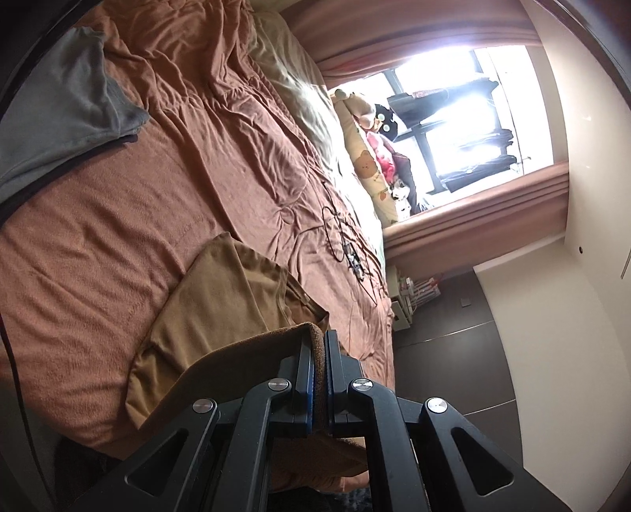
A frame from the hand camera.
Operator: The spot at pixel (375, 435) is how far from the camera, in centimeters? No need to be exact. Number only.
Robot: 6
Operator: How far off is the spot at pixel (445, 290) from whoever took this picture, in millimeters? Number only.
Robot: 2035
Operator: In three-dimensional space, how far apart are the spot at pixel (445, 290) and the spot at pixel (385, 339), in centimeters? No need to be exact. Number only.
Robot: 141
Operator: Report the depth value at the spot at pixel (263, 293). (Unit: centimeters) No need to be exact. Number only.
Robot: 43
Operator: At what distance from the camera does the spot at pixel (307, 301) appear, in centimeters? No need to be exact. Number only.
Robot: 56
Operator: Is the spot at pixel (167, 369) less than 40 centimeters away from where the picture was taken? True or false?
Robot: True
